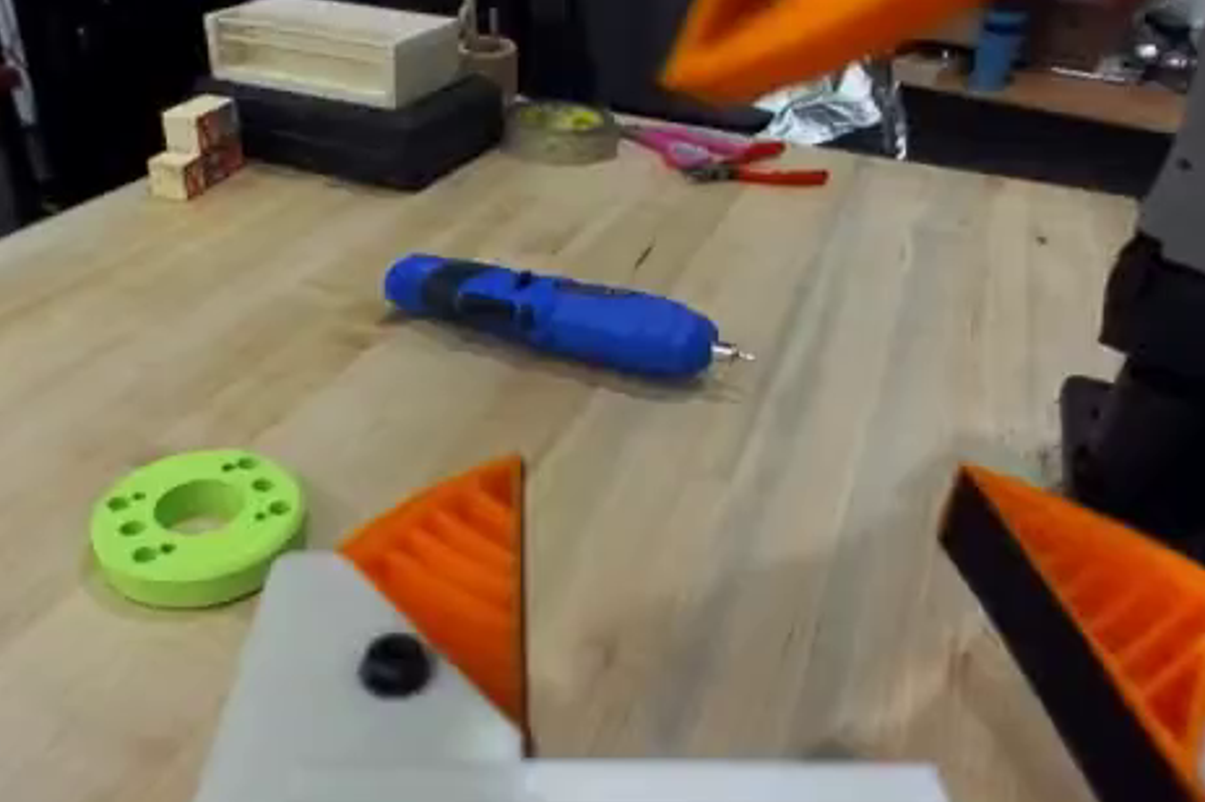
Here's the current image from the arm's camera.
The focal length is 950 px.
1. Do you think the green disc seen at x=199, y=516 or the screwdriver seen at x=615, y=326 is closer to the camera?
The green disc
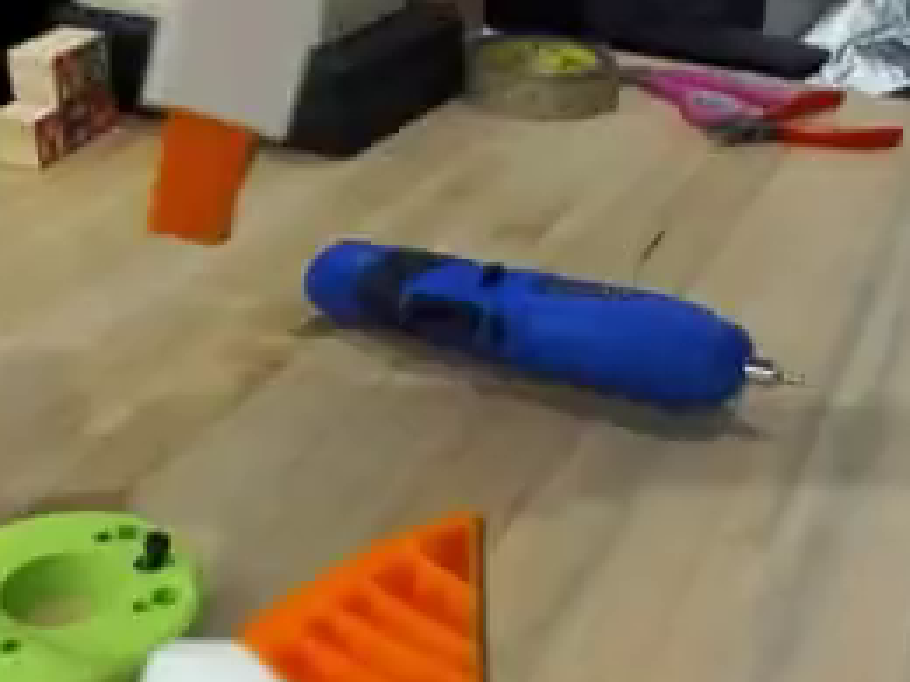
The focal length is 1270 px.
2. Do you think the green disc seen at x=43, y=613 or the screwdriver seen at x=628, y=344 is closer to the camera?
The green disc
